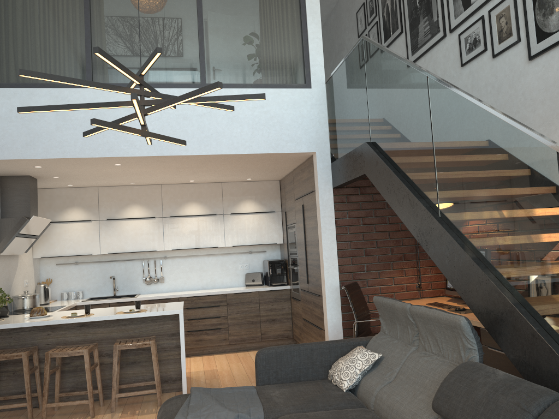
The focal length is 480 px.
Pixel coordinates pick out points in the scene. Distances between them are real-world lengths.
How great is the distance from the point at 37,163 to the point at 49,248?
2.03 meters

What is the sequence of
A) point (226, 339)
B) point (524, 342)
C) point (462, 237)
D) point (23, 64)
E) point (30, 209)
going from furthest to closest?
1. point (226, 339)
2. point (30, 209)
3. point (23, 64)
4. point (462, 237)
5. point (524, 342)

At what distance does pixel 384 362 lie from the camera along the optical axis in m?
3.35

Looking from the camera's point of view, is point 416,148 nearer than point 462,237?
No

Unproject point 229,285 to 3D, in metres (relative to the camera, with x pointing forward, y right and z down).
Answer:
(7.28, -0.76, 1.15)

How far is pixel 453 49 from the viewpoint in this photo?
195 inches

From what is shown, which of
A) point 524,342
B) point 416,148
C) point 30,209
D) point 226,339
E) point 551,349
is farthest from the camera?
point 226,339

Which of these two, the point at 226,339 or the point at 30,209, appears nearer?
the point at 30,209

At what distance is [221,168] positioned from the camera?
5863 mm

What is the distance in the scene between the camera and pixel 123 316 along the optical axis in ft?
15.4

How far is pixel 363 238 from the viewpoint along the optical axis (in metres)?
5.22

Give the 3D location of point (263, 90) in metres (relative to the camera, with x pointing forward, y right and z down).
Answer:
(5.15, -0.17, -1.27)

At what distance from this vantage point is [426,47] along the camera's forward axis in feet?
17.9

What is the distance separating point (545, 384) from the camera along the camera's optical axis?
219cm

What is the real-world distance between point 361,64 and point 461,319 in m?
2.60

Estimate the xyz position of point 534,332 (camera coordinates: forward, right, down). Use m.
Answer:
(2.24, 1.18, 0.57)

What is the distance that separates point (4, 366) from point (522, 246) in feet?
15.3

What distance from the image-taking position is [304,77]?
5.30m

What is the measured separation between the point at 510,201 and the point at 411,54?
3854 millimetres

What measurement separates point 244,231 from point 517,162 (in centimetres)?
502

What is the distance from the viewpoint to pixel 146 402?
4636 millimetres

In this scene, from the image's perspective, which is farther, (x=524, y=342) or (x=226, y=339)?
(x=226, y=339)

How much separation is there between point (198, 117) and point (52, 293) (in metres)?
3.66
